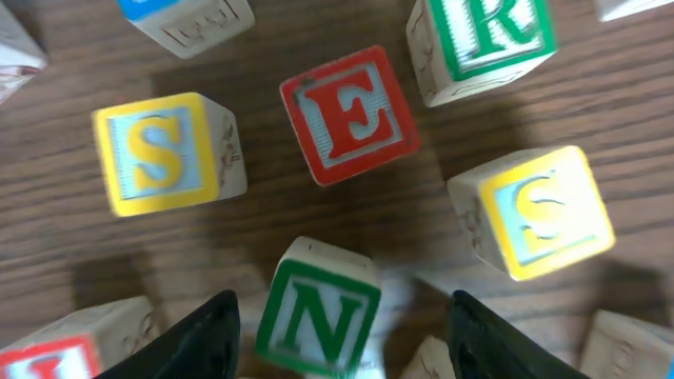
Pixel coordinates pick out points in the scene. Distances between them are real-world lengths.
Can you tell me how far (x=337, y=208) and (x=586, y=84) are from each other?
0.10m

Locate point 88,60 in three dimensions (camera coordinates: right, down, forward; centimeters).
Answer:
(-9.0, -4.6, 12.1)

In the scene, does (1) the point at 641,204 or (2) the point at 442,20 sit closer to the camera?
(2) the point at 442,20

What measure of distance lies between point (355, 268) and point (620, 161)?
10.3cm

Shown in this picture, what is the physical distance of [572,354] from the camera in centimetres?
12.4

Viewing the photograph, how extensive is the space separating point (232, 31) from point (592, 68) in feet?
0.41

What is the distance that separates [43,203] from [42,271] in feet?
0.08

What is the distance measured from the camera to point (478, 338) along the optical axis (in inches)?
2.92

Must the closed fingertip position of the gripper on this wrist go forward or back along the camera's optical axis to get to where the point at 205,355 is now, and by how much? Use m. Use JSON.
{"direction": "back", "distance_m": 0.021}

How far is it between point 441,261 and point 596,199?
0.05 metres

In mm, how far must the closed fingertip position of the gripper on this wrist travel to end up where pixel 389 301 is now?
35

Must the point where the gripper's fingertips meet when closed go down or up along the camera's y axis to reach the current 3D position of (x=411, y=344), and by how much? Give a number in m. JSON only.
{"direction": "down", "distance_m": 0.023}

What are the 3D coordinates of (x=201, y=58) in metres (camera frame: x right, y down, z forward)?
(-0.049, -0.047, 0.121)

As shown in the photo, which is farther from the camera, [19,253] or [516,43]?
[19,253]

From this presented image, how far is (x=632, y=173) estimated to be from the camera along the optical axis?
121mm

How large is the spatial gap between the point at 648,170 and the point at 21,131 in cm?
22.5

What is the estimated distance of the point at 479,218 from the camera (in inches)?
3.92

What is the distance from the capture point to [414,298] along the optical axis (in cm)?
12.4

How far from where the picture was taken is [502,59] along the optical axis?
3.55 inches

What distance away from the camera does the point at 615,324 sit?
0.12 metres

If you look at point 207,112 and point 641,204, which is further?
point 641,204

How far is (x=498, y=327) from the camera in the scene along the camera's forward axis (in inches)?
2.82

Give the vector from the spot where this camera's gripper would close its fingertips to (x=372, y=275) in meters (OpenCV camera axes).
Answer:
(0.011, -0.008, 0.008)

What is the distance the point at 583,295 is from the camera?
123 mm

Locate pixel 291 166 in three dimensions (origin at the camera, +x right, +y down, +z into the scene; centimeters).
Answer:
(-1.7, -0.8, 12.2)
